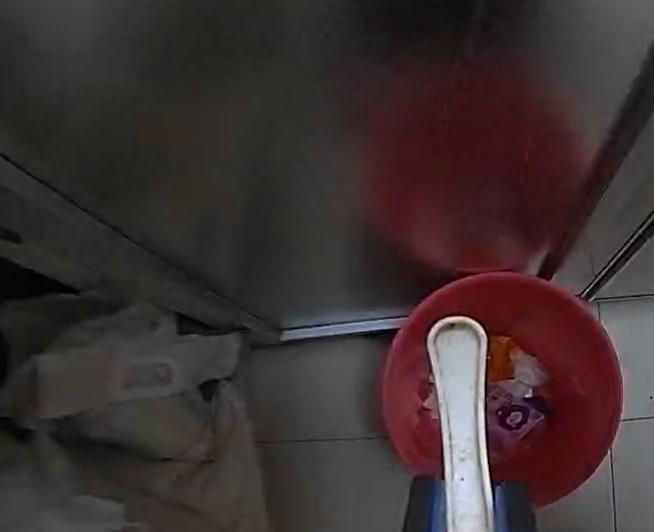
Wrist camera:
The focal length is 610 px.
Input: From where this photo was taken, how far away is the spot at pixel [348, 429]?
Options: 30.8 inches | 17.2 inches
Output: 30.8 inches
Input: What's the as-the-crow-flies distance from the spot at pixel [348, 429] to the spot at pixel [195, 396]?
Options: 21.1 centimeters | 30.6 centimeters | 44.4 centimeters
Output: 21.1 centimeters
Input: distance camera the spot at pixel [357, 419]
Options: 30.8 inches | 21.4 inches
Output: 30.8 inches
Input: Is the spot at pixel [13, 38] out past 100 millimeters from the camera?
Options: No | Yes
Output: Yes
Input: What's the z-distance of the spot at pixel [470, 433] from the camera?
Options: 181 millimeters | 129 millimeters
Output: 129 millimeters
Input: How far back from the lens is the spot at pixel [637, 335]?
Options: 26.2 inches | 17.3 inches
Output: 26.2 inches
